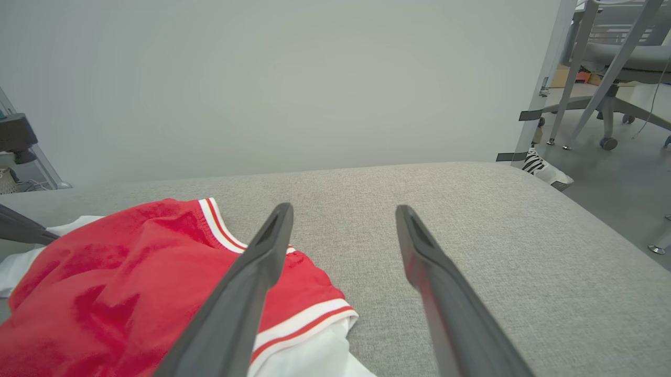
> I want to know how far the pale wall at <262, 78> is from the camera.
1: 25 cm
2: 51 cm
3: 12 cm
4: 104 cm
2: 51 cm
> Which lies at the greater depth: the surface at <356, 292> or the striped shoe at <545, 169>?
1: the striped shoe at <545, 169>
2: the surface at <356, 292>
1: the striped shoe at <545, 169>
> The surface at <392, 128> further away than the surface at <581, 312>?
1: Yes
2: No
1: Yes
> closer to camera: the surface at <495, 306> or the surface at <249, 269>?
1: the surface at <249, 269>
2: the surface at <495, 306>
1: the surface at <249, 269>
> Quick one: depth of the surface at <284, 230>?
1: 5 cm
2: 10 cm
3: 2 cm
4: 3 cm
2: 10 cm
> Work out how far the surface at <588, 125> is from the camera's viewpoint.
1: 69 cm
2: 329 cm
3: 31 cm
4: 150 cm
4: 150 cm
